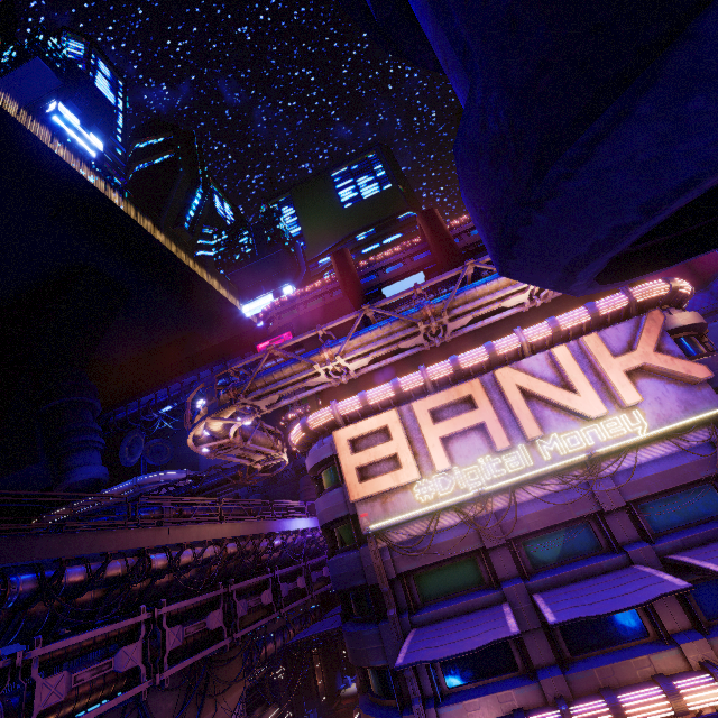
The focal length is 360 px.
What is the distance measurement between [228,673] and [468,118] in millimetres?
29195

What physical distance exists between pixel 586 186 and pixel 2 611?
54.5 feet

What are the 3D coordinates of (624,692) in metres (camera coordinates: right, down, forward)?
(9.16, 11.52, 12.39)

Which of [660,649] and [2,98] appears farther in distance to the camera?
[2,98]

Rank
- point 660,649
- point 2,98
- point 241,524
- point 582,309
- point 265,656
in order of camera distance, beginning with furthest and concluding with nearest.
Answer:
point 2,98
point 265,656
point 241,524
point 582,309
point 660,649

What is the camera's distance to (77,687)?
11.8 meters

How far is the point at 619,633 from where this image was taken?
45.3 ft

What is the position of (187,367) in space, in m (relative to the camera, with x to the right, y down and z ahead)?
(-33.78, 1.66, 70.88)

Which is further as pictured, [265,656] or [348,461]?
[265,656]

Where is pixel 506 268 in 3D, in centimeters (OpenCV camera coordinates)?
(72, -44, 176)

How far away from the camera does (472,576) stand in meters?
15.8

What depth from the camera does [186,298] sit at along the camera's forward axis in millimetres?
74750

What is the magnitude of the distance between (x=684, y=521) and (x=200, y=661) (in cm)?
2203

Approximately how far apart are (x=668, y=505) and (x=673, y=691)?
6236mm

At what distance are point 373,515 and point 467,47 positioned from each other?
671 inches

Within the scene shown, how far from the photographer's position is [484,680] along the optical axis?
14.3 meters

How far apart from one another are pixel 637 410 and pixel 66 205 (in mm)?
70569

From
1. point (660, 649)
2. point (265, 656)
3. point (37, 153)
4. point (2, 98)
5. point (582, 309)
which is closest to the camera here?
point (660, 649)

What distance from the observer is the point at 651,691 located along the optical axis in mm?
12031

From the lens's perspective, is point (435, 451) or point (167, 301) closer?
point (435, 451)

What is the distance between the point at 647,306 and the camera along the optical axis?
17359mm

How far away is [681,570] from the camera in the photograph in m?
13.3

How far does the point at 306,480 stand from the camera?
4462cm
